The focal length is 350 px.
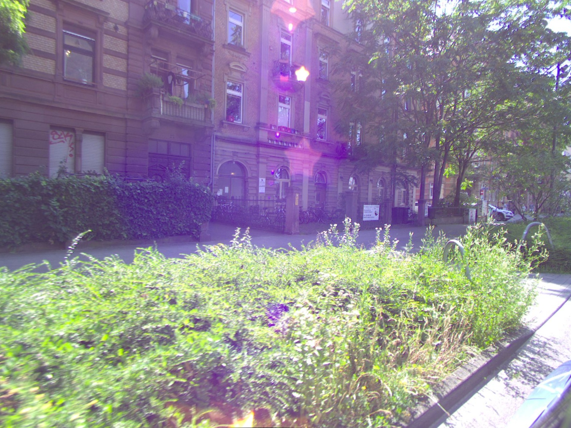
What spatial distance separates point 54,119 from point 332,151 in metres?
16.5

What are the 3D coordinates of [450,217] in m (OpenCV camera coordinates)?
(10.43, 0.22, 23.13)

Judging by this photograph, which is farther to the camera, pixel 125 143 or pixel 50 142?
pixel 125 143

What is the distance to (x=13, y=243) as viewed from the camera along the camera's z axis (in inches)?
289

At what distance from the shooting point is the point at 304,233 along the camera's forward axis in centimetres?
1360

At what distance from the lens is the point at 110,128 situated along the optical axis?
1418 cm

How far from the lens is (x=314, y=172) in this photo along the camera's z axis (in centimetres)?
2307

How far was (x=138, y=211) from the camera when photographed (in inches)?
360

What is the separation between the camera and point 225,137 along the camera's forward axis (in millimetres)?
17914

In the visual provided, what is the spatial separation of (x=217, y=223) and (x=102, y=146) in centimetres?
585

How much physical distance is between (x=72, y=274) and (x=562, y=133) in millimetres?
21365

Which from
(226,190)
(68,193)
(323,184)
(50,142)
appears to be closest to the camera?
(68,193)

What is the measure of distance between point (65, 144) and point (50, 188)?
672 centimetres

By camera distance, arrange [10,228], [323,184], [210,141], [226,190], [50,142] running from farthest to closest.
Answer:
[323,184]
[226,190]
[210,141]
[50,142]
[10,228]

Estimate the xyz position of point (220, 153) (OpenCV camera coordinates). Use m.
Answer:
(-3.32, -2.98, 17.99)

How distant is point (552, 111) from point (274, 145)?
12.6 meters

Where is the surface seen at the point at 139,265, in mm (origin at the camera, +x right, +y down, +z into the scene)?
(-2888, 979, 6882)

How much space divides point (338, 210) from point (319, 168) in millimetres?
4160

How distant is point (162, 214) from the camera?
9.63m

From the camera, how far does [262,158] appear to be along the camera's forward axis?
19.6m

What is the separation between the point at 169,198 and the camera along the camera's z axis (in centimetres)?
972

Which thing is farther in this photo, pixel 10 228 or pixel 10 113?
pixel 10 113

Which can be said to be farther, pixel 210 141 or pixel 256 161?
pixel 256 161
